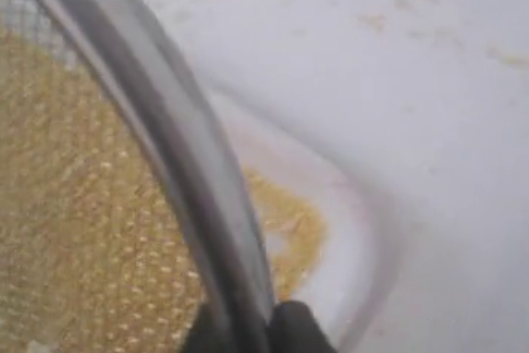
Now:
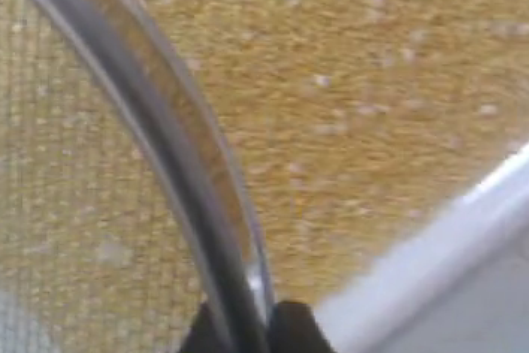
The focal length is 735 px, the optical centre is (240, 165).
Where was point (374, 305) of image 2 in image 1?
out of view
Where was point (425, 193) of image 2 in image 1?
out of view
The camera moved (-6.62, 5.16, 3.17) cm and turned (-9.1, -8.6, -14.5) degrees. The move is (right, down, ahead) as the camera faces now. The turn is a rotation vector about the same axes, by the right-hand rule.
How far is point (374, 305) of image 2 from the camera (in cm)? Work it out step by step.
Same point in image 1: out of view, so can't triangulate
Depth by eye ≈ 21.1 cm
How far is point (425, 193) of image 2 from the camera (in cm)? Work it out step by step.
Same point in image 1: out of view, so can't triangulate
Depth by eye ≈ 20.1 cm
